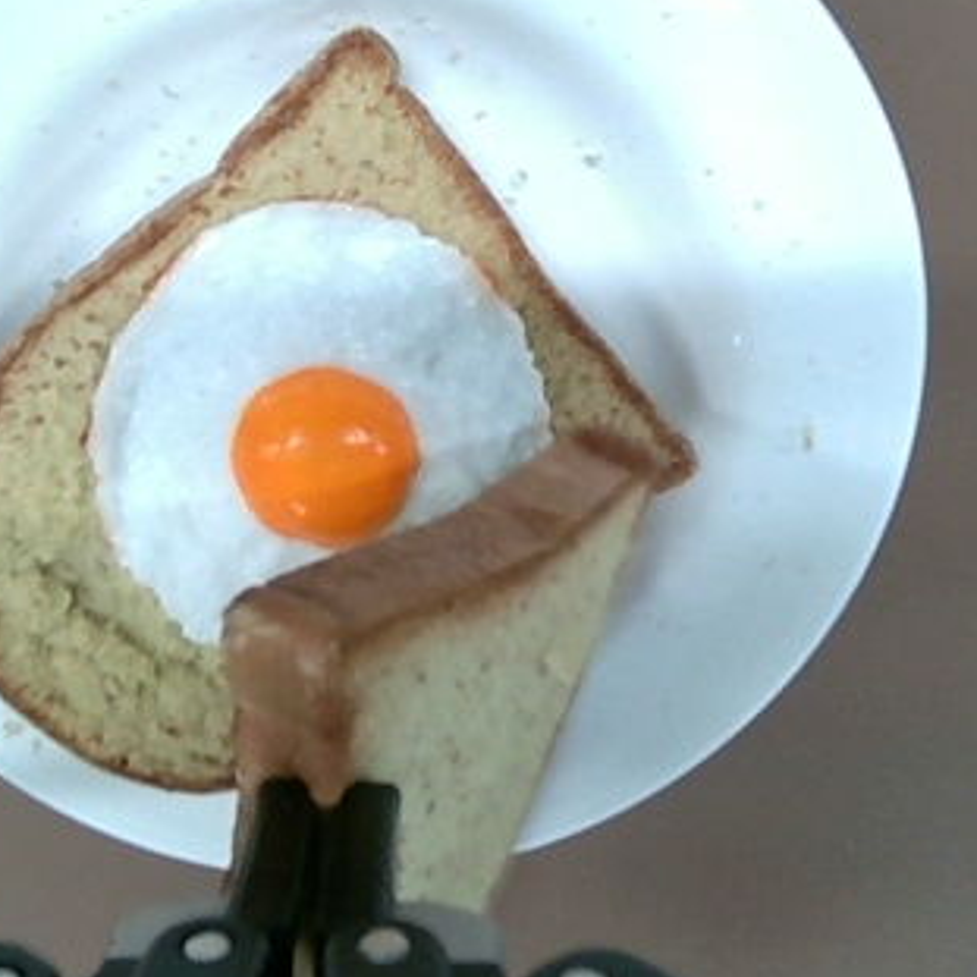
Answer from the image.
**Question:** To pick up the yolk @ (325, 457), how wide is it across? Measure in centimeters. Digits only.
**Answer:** 3.4

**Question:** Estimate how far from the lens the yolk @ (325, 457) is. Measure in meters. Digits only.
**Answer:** 0.220

